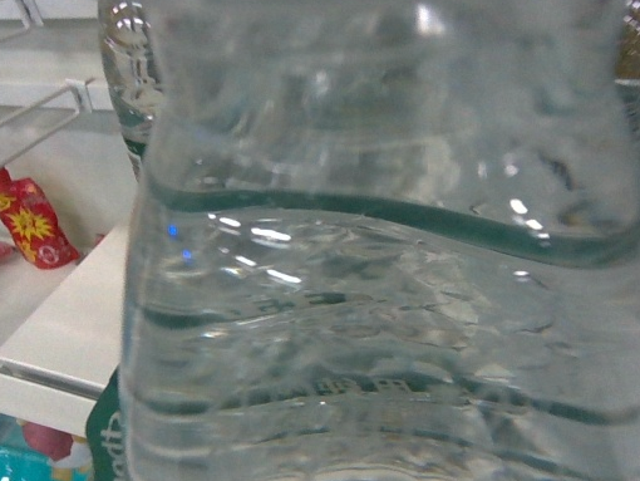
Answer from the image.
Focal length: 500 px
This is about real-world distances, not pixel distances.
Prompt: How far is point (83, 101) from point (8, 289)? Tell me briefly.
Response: Approximately 33.8 cm.

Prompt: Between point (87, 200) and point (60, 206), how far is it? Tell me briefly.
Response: About 5.2 cm, straight-line.

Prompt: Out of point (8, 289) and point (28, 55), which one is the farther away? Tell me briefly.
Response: Farther: point (8, 289)

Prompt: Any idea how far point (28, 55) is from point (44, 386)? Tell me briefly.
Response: approx 44.1 cm

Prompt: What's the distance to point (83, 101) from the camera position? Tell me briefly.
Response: It's 56.0 cm away.

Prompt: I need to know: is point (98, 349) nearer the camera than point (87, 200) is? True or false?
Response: true

